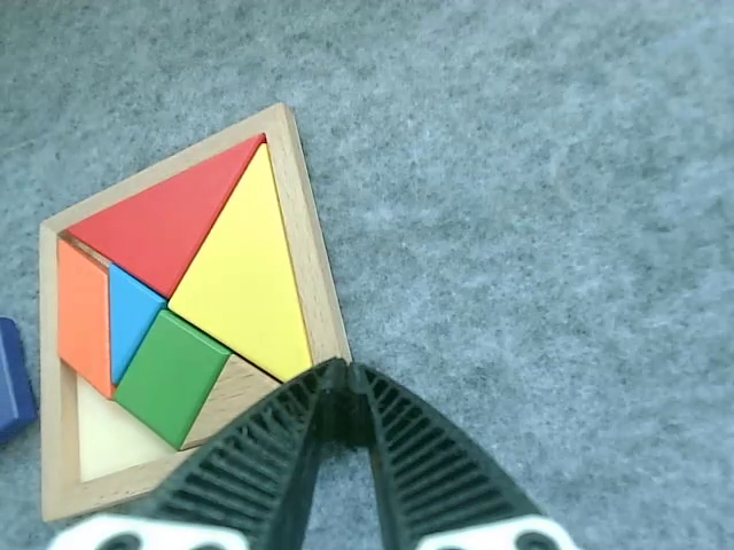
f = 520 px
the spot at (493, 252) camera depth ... 15.4 cm.
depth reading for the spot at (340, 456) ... 15.2 cm.
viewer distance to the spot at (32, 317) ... 21.4 cm.
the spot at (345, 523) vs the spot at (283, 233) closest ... The spot at (345, 523).
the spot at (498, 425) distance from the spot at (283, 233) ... 9.0 cm.
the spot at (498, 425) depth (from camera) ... 14.0 cm.
